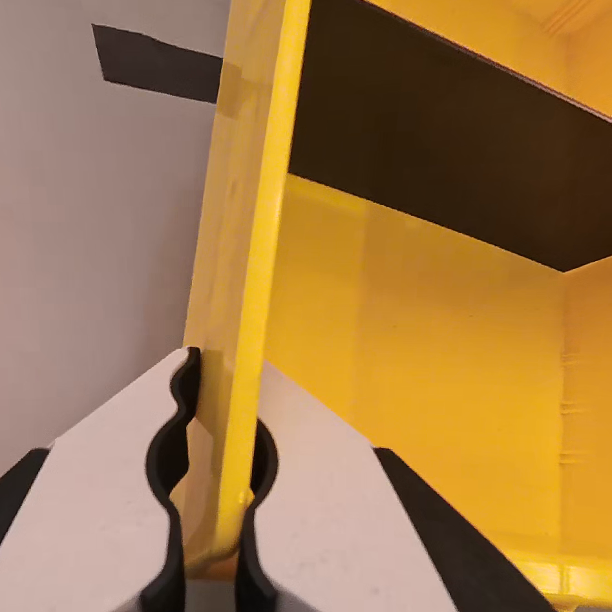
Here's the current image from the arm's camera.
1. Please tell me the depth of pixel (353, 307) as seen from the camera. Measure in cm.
21.7 centimeters
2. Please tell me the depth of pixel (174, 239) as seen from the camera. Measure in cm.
29.8 centimeters
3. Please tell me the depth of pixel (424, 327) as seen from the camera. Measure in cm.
23.1 centimeters
